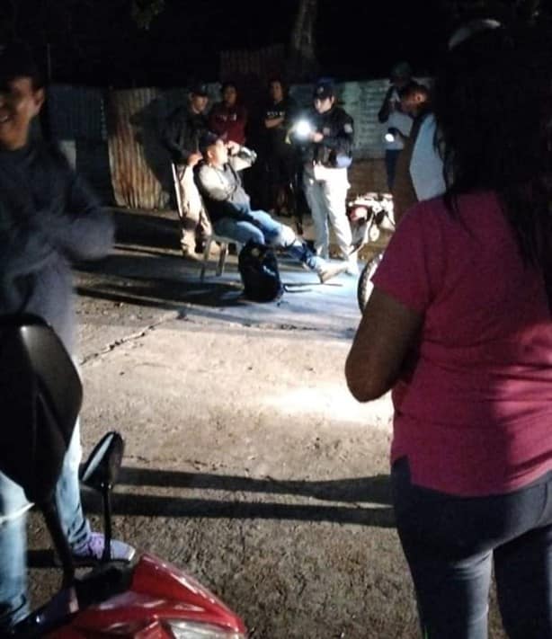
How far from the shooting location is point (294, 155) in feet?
38.8

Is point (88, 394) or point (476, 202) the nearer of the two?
point (476, 202)

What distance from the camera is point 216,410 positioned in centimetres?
556

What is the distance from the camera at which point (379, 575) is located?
377cm

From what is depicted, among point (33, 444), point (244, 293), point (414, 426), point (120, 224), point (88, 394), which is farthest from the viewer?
point (120, 224)

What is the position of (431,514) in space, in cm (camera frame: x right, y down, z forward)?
(30, 38, 186)

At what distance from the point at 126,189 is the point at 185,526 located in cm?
1043

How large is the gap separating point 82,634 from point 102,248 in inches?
60.7

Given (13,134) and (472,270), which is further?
(13,134)

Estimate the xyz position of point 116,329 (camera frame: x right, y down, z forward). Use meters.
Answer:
(-1.22, 0.08, 7.34)

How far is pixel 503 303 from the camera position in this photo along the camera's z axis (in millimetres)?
1785

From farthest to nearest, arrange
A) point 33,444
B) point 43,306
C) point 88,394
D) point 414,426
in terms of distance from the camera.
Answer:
point 88,394 → point 43,306 → point 414,426 → point 33,444

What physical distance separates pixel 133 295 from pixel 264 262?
1.27m

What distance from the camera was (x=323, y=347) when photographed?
6.86 metres

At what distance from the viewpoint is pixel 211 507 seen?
4352 millimetres

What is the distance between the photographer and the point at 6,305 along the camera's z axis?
112 inches

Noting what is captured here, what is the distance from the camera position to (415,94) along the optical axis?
774 cm

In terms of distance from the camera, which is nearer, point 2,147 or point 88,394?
point 2,147

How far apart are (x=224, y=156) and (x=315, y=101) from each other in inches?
76.5

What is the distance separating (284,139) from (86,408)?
7.00 m

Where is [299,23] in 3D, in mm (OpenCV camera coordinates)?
(371, -4609, 14898)

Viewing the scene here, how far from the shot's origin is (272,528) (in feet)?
13.6

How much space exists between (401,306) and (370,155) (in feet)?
37.3
